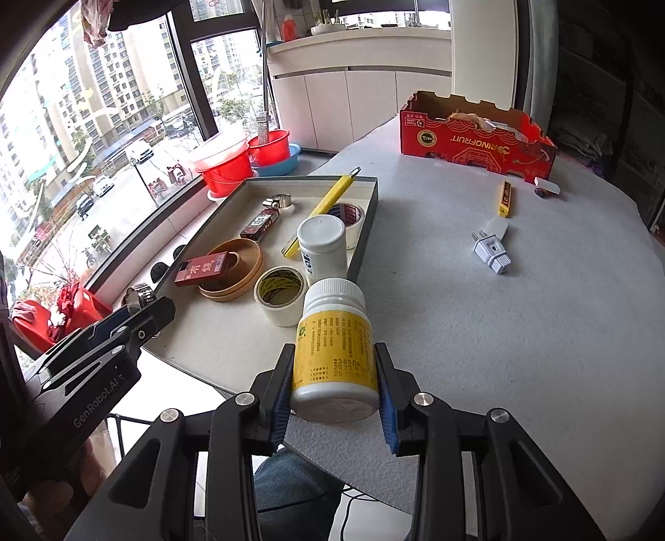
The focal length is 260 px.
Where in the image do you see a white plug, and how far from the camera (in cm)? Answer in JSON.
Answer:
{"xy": [492, 251], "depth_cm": 23.8}

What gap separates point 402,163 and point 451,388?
0.368 meters

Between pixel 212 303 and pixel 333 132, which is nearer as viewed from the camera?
pixel 212 303

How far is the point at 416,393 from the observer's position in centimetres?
8.3

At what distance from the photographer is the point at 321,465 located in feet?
0.511

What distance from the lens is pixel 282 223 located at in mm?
320

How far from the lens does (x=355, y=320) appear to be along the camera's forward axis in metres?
0.108

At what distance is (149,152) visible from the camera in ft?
3.425

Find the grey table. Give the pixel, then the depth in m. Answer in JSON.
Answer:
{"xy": [498, 333], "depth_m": 0.199}

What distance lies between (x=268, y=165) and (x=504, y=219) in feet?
4.759

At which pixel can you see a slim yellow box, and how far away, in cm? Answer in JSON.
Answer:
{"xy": [505, 199], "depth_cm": 30.3}

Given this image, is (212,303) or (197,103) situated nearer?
(212,303)

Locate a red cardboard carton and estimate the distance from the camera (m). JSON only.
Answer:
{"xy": [474, 141], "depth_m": 0.340}

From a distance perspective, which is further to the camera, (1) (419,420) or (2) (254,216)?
(2) (254,216)

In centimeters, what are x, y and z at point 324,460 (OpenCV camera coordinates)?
(-0.8, 13.0, 15.8)

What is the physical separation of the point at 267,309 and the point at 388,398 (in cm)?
15.0

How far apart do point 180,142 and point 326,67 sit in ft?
3.158

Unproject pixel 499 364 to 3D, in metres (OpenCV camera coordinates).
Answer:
(0.143, 0.069, 0.182)

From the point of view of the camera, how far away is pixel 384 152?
17.08 inches

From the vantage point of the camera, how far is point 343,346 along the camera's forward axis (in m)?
0.095

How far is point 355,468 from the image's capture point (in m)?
0.151
